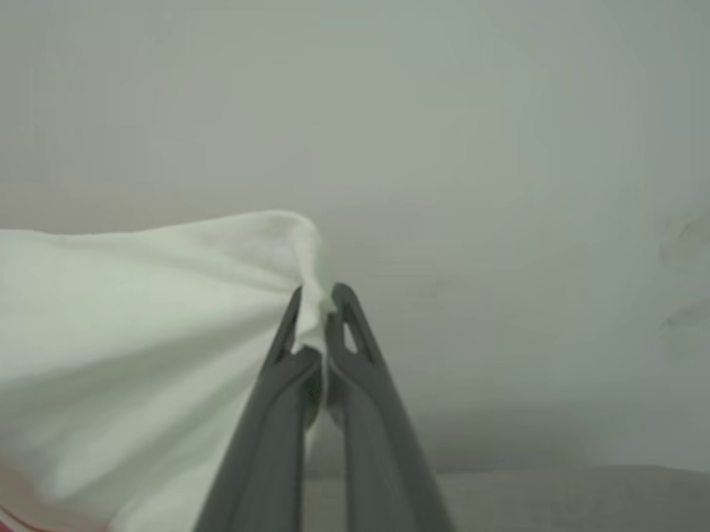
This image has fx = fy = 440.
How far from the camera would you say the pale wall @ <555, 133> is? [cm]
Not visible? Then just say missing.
Around 29.3 cm.
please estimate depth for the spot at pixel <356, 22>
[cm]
Its depth is about 24.4 cm.
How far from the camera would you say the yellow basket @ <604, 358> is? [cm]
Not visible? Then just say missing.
missing
